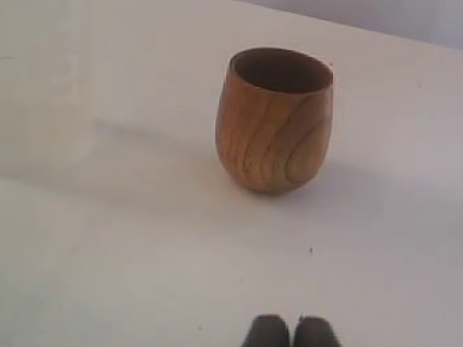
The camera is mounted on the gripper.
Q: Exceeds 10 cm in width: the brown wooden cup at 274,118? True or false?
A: false
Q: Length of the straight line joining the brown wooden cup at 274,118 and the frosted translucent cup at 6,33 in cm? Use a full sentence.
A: Taking depth into account, the brown wooden cup at 274,118 and the frosted translucent cup at 6,33 are 15.4 cm apart.
